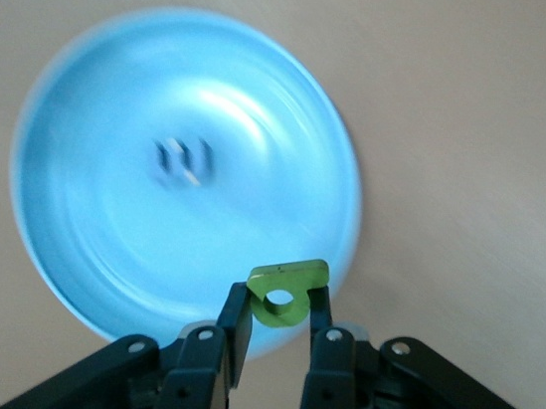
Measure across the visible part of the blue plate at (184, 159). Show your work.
True span ~ 19.4 cm
Edge pixels: (17, 221), (339, 118)
Span in the image = sqrt((339 - 17)**2 + (221 - 118)**2) = 338 px
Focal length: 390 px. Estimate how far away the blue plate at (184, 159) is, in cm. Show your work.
Depth = focal length * true span / span in the image = 390 * 19.4 / 338 = 22.4 cm
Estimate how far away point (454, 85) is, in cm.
22.0
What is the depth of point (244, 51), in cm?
21.1
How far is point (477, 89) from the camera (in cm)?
21.9
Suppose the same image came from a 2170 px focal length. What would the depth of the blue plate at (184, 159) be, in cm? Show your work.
Depth = focal length * true span / span in the image = 2170 * 19.4 / 338 = 124.6 cm
